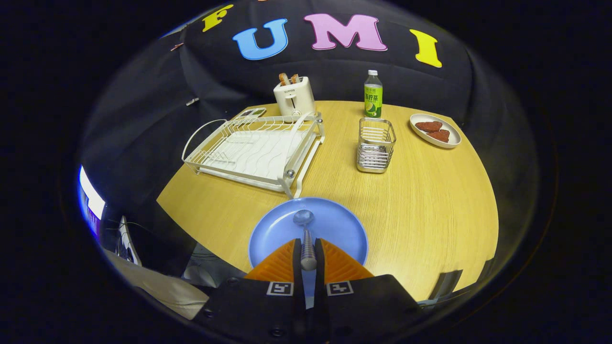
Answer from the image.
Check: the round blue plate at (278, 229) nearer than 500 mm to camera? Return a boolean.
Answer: True
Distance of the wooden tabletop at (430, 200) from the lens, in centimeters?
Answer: 25.0 cm.
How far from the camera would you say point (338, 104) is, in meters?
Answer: About 0.616 m.
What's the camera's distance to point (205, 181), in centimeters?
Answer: Point (205, 181) sits about 42.8 cm away.
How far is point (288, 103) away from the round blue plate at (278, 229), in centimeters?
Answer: ~44.4 cm
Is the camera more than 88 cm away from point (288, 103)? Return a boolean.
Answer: False
